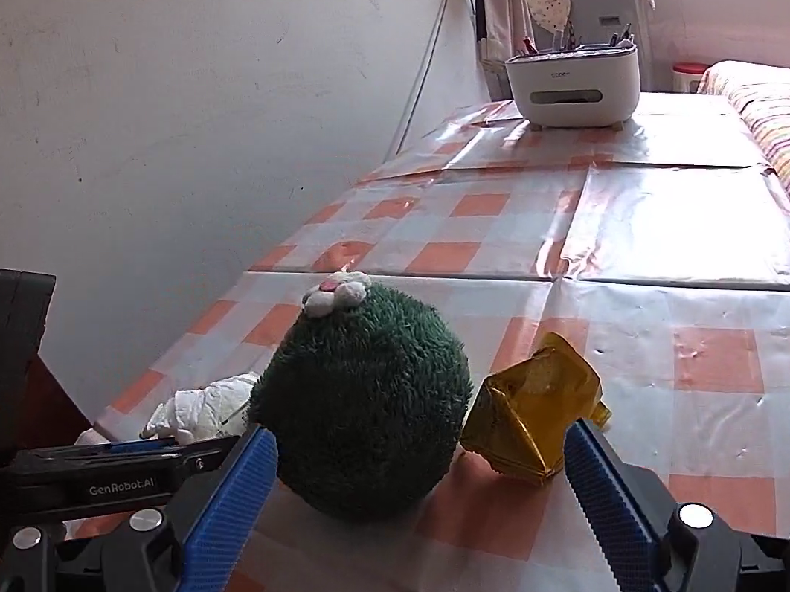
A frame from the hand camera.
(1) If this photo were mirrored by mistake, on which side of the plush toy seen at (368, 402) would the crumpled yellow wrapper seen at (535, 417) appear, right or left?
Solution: left
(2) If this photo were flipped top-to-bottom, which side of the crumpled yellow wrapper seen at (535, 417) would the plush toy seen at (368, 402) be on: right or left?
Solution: left
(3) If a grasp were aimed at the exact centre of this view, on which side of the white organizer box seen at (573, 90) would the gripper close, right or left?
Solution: left
